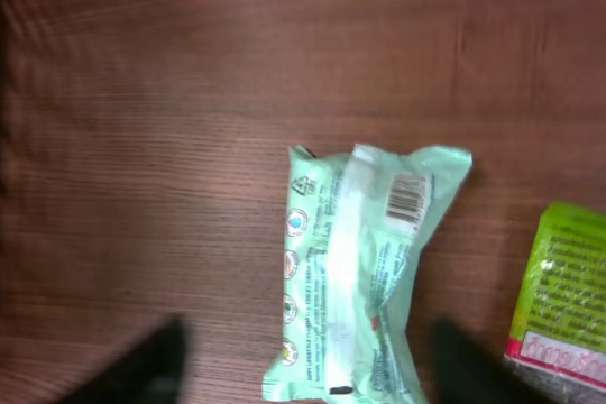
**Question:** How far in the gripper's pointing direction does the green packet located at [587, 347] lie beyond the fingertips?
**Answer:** 3.9 centimeters.

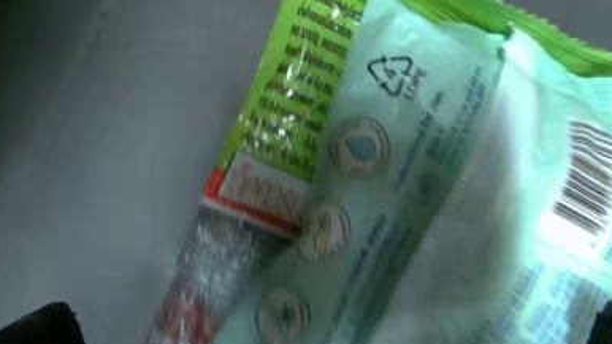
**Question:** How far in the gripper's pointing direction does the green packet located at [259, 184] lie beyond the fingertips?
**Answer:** 3.8 centimeters.

